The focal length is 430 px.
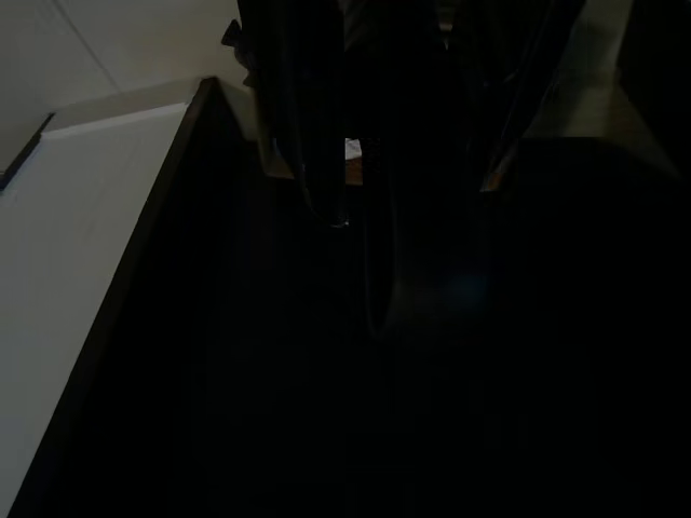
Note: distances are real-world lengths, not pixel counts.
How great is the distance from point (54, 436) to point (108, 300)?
14.4cm

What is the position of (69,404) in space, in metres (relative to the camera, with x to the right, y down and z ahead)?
(-0.260, 0.129, 0.396)

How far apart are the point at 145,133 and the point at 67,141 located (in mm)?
184

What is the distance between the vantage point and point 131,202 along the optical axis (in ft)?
1.944

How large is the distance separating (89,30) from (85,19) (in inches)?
0.63

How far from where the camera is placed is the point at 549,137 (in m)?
0.762

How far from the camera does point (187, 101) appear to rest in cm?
69.4

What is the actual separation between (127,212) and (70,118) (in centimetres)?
36.8

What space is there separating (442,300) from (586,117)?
836mm

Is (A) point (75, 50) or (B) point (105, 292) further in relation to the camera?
(A) point (75, 50)

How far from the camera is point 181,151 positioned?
1.997 feet

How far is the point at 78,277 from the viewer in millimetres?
520

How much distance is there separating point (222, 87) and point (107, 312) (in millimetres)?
457

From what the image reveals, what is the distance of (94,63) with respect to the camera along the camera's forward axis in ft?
2.423

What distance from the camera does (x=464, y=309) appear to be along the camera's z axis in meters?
0.063

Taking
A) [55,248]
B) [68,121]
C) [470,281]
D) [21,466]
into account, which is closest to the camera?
[470,281]

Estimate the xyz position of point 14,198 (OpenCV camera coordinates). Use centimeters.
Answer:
(-54.9, -11.3, 69.7)

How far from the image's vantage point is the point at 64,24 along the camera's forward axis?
0.701 m

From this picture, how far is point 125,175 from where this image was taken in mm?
644

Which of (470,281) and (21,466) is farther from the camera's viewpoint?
(21,466)

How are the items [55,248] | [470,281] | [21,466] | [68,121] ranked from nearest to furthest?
[470,281] < [21,466] < [55,248] < [68,121]

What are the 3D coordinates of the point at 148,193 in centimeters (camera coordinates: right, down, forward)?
(-27.8, -10.2, 59.5)

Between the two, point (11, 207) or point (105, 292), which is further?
point (11, 207)
